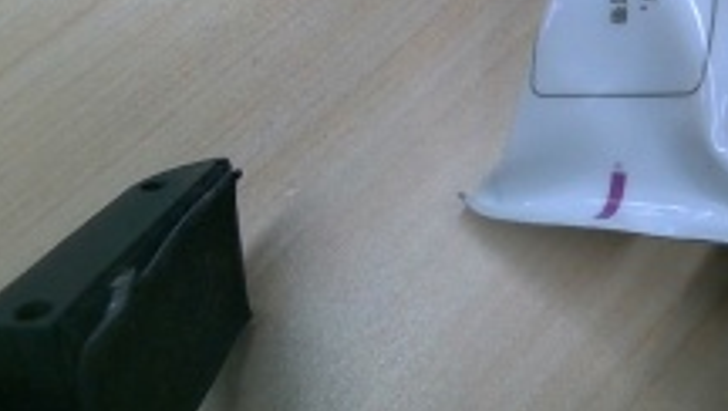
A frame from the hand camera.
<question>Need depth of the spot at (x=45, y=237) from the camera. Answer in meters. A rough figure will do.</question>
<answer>Close to 0.12 meters.</answer>
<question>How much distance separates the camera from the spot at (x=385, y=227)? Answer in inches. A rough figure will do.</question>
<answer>Maybe 4 inches.</answer>
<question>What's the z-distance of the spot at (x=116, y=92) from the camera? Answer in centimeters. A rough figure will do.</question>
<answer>It's about 13 centimeters away.</answer>
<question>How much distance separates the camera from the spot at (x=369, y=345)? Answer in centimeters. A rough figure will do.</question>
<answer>It's 10 centimeters away.</answer>
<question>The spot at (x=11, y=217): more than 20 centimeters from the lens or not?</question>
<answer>no</answer>
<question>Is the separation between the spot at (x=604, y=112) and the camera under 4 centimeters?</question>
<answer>no</answer>
